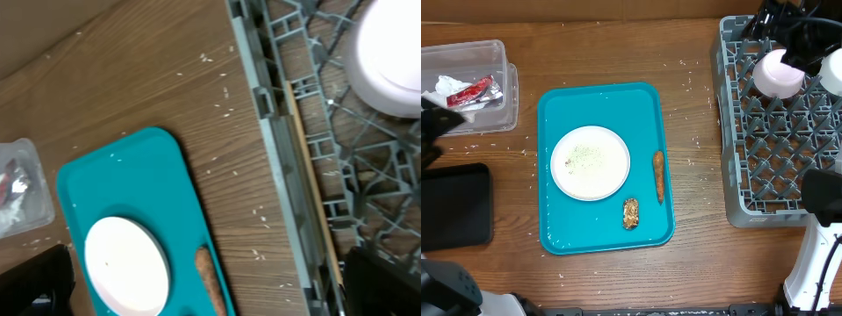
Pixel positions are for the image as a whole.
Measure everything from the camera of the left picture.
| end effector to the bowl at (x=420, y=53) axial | 14.3 centimeters |
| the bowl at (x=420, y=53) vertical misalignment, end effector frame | Up 5.5 centimeters |
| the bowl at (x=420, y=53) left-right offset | Right 15.2 centimeters |
